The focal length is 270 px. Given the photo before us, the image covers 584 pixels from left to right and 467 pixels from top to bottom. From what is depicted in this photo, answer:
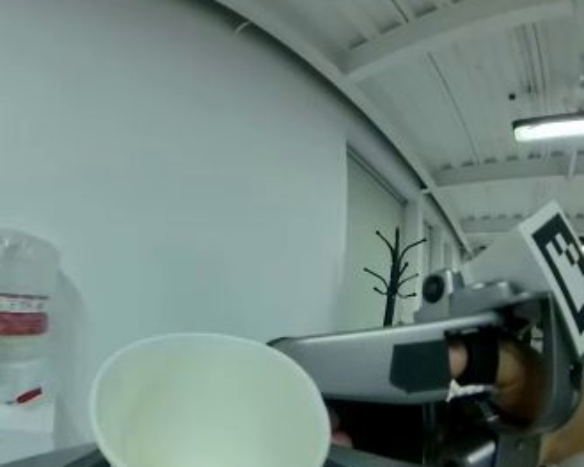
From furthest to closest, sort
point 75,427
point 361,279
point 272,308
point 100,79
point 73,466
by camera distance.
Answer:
1. point 361,279
2. point 272,308
3. point 100,79
4. point 75,427
5. point 73,466

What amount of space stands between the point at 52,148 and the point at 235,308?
0.917 meters

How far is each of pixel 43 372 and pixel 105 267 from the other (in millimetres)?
393

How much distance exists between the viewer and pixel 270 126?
1.439 meters

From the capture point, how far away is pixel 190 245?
0.978 metres

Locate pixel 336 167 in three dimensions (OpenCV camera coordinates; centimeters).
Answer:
(28.5, -41.7, 184.2)

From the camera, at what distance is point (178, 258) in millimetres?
929

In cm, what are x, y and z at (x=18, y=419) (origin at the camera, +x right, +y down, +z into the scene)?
(-60.4, 39.4, 29.1)

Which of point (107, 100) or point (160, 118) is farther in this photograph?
point (160, 118)

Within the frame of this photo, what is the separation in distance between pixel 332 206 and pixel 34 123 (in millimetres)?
1524

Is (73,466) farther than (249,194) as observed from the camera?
No

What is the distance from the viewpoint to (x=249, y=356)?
3.13 inches

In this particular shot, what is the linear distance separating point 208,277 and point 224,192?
1.227ft

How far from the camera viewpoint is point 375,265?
7.771 feet

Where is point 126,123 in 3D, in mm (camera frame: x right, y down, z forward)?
(-560, -445, 880)

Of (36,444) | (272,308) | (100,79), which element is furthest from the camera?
(272,308)

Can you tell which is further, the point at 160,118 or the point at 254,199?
the point at 254,199

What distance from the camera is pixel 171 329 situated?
84.9 centimetres

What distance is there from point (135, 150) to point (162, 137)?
0.128 m

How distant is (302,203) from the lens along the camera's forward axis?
1.519 m

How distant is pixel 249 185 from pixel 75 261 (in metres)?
0.810

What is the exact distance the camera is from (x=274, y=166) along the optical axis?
55.22 inches

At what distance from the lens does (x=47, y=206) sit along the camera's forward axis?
2.045ft
